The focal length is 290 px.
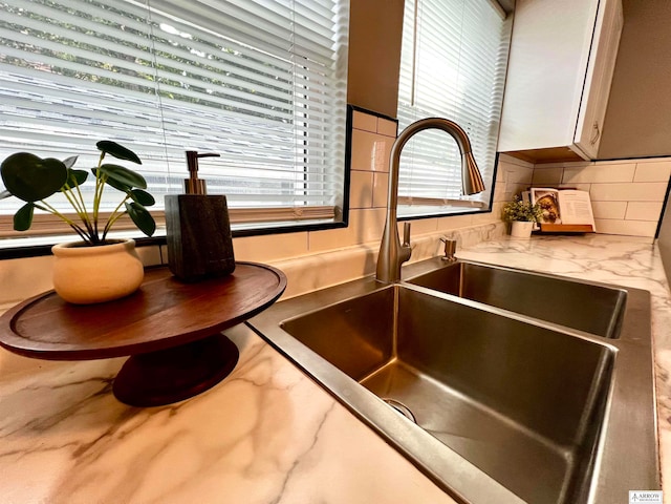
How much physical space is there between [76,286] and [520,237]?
188 centimetres

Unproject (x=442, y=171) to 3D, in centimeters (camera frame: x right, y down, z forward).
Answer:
(51, -38, 138)

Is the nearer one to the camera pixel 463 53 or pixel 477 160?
pixel 463 53

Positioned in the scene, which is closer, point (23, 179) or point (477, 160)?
point (23, 179)

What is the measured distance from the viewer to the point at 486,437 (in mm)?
608

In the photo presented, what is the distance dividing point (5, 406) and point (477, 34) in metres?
1.89

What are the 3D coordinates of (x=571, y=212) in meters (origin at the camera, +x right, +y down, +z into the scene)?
(1.41, -0.23, 1.74)

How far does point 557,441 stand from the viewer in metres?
0.57

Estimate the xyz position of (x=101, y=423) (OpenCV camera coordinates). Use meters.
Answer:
(-0.26, 0.19, 0.33)

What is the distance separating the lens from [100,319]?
1.14 ft

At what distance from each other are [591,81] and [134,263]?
1.78 meters

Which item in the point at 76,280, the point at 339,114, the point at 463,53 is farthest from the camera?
the point at 463,53

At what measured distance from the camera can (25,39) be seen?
45cm

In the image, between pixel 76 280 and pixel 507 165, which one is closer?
pixel 76 280

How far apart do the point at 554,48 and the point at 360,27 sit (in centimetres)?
110

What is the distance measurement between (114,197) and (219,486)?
537 millimetres

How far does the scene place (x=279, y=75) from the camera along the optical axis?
0.73m

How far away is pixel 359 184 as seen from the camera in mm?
886

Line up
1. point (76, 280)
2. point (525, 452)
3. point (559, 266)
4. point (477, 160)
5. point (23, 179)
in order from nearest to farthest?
point (23, 179)
point (76, 280)
point (525, 452)
point (559, 266)
point (477, 160)

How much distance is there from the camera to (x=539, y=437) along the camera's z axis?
0.59 m

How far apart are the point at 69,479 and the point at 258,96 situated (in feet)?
2.39

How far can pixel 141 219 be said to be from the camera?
1.34ft

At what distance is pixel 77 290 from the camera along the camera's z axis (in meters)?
0.37
